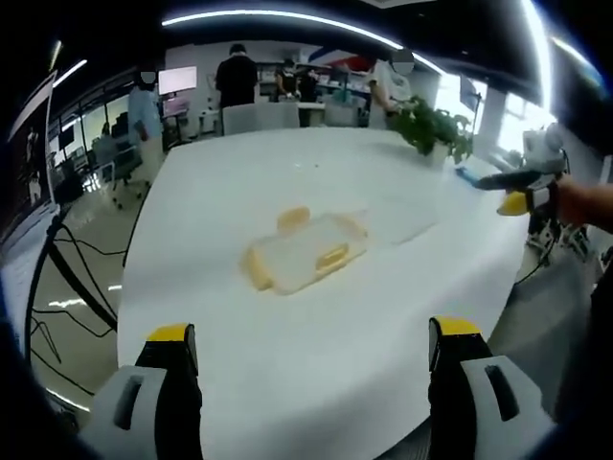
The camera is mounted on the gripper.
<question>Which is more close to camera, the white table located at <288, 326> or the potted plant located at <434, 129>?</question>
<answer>the white table</answer>
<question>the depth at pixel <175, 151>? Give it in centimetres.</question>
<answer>approx. 73.5 cm</answer>
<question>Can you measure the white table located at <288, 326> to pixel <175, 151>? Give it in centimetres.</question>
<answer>approx. 92.9 cm</answer>
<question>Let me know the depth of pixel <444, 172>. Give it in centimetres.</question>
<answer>approx. 73.6 cm</answer>
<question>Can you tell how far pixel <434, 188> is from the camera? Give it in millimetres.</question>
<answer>approx. 565 mm</answer>
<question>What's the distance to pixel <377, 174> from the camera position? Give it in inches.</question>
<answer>approx. 23.1 in</answer>
